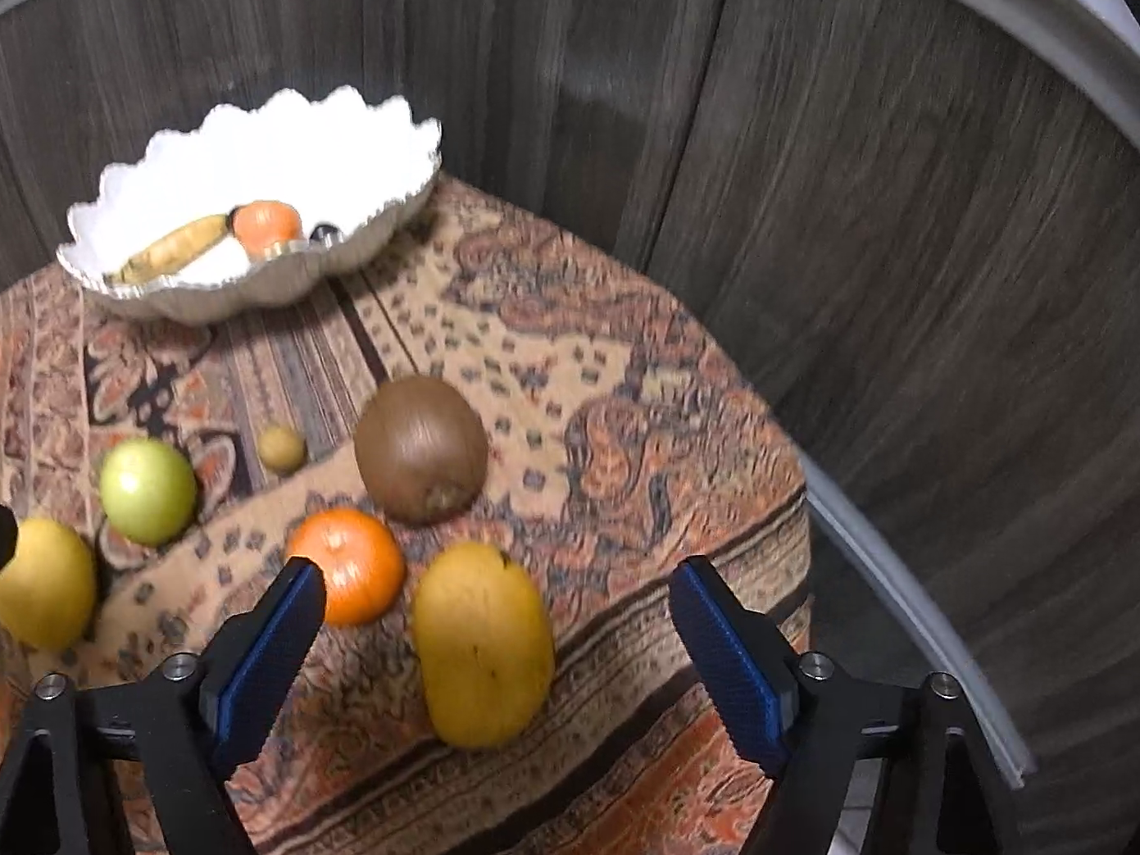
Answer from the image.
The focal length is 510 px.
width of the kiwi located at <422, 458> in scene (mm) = 53
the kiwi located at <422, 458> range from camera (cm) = 19.1
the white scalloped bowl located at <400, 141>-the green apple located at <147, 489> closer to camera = green apple
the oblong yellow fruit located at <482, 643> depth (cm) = 15.9
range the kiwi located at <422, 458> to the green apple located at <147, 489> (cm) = 12.3
